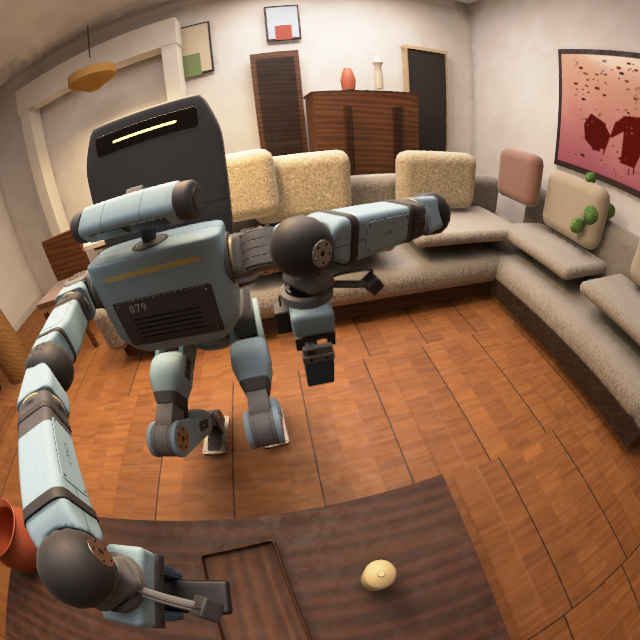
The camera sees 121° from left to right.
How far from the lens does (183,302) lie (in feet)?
2.343

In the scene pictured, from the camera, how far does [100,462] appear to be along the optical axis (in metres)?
1.235

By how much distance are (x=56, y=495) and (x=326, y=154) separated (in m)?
2.108

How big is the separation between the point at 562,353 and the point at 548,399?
0.312m

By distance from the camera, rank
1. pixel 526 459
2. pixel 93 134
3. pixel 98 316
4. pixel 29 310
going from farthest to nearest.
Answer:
pixel 29 310 > pixel 98 316 > pixel 526 459 > pixel 93 134

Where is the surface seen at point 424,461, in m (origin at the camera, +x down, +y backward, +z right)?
(0.638, -1.212, 0.471)

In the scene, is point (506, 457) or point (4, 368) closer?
point (506, 457)

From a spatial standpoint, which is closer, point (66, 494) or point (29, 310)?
point (66, 494)

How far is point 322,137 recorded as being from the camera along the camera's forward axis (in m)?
2.224

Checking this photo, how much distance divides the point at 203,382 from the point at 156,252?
1.252m

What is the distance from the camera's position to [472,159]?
6.423 ft

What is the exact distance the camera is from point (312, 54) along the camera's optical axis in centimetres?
220.4

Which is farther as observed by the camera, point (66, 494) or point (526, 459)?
point (526, 459)

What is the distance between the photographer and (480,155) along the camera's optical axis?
2.930 metres

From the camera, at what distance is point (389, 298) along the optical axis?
6.474 feet

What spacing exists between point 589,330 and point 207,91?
3.653 meters

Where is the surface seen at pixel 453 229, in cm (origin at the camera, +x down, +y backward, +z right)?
(-62.0, -187.9, 91.4)

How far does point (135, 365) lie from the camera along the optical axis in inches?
73.36

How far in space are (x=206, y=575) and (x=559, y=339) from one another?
6.699 ft

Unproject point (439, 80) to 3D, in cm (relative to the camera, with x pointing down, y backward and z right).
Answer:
(-263.5, -242.5, 131.5)

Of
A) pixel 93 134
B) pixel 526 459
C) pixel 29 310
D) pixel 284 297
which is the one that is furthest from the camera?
pixel 29 310

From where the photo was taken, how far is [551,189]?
168.1 centimetres

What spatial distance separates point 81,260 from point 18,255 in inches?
80.01
